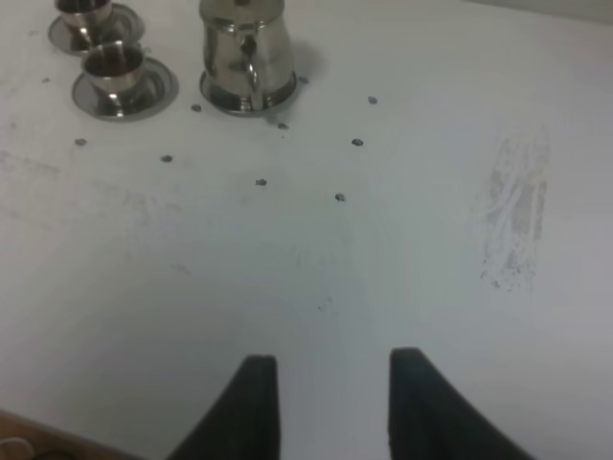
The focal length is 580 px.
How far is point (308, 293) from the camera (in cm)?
43.1
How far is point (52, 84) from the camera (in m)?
0.57
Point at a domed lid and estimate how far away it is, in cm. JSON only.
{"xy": [233, 14], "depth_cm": 49.7}
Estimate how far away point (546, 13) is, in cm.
67.9
